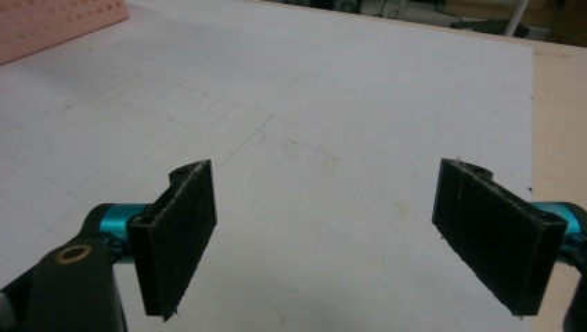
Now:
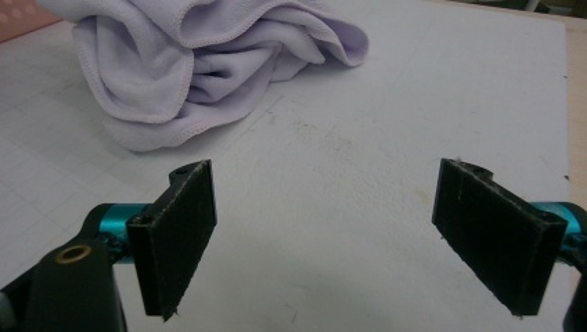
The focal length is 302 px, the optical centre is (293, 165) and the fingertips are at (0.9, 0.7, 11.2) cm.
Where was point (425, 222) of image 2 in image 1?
[403, 231]
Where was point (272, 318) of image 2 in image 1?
[262, 321]
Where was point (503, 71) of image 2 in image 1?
[476, 92]
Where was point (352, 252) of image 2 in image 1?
[336, 259]
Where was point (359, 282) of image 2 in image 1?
[342, 287]
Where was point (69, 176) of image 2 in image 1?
[71, 192]
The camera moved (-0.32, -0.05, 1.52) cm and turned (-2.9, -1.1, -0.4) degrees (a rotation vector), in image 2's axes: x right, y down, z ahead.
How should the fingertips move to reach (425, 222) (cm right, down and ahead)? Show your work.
In image 1: (403, 231)
Lens distortion: small
Without the rotation = (403, 231) rotated by (2.9, 1.1, 0.4) degrees = (408, 216)
Disparity in x = 408 - 425 = -17 px
Pixels from centre = 408 - 293 = 115 px
Depth = (focal length * move right - pixels from centre * move ahead) / disparity = (302 * (-0.32) - 115 * 1.52) / (-17) = (-96.64 - 174.8) / (-17) = -271.44 / (-17) = 16.0 cm
Right of the camera = (x - centre x) * depth / focal length = (425 - 293) * 16.0 / 302 = 7.0 cm
Down from the camera = (y - centre y) * depth / focal length = (222 - 165) * 16.0 / 302 = 3.0 cm
From the fingertips = (right, down, depth) - fingertips = (7.0, 3.0, 16.0) - (0.9, 0.7, 11.2) = (6.1, 2.3, 4.8) cm
Between the fingers? no
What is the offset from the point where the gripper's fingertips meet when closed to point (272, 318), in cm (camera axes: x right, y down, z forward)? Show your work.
In image 1: (262, 321)
Lens distortion: small
Without the rotation = (262, 321) rotated by (2.9, 1.1, 0.4) degrees = (268, 302)
Disparity in y = 302 - 318 = -16 px
Pixels from centre = 302 - 165 = 137 px
Depth = (focal length * move down - pixels from centre * move ahead) / disparity = (302 * (-0.05) - 137 * 1.52) / (-16) = (-15.1 - 208.24) / (-16) = -223.34 / (-16) = 14.0 cm
Right of the camera = (x - centre x) * depth / focal length = (272 - 293) * 14.0 / 302 = -1.0 cm
Down from the camera = (y - centre y) * depth / focal length = (318 - 165) * 14.0 / 302 = 7.1 cm
From the fingertips = (right, down, depth) - fingertips = (-1.0, 7.1, 14.0) - (0.9, 0.7, 11.2) = (-1.9, 6.4, 2.8) cm
Between the fingers? no
